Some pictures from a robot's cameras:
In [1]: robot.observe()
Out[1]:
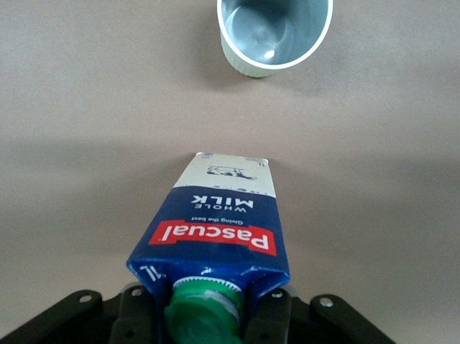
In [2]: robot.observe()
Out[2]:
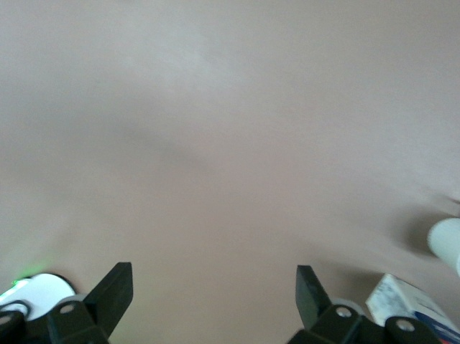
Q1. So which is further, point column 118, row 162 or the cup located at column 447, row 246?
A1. point column 118, row 162

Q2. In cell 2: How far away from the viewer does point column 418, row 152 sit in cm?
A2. 46.1

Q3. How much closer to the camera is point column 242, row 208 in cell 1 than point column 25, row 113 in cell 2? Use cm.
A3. 45.2

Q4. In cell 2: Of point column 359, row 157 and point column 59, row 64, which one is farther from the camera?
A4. point column 59, row 64

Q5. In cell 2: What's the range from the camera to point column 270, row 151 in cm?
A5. 51.0

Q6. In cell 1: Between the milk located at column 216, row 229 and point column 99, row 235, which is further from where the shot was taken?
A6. point column 99, row 235

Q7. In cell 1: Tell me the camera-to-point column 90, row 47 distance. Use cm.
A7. 28.3

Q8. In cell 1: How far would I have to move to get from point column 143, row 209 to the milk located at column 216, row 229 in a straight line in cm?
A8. 22.2

